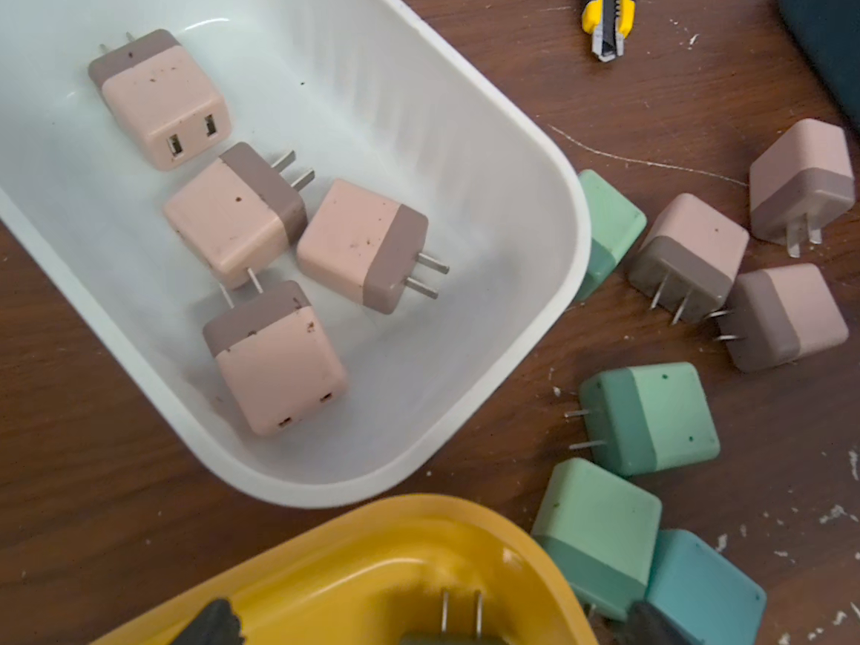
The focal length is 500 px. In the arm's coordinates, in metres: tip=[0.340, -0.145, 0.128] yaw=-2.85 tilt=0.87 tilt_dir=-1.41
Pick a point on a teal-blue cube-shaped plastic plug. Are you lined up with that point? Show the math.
Teal-blue cube-shaped plastic plug: at (702, 592)
Going straight down, the gripper lands at: (381, 580)
Error right in the picture ≈ 0.119 m
Error up in the picture ≈ -0.003 m
Picture right, in the arm's axes = (cos(yaw), sin(yaw)) = (cos(-2.85), sin(-2.85)) = (-0.958, -0.287)
Picture up, in the arm's axes = (-sin(yaw), cos(yaw)) = (0.287, -0.958)
Move = error right × picture right + error up × picture up = 0.119 × (-0.958, -0.287) + (-0.003) × (0.287, -0.958) = (-0.115, -0.031) m
Target = tip + move = (0.340, -0.145) + (-0.115, -0.031) = (0.225, -0.176) m
Length of the move = √((-0.115)² + (-0.031)²) = 0.119 m
Lined up (within 0.02 m)? 0.119 ≥ 0.02, so no
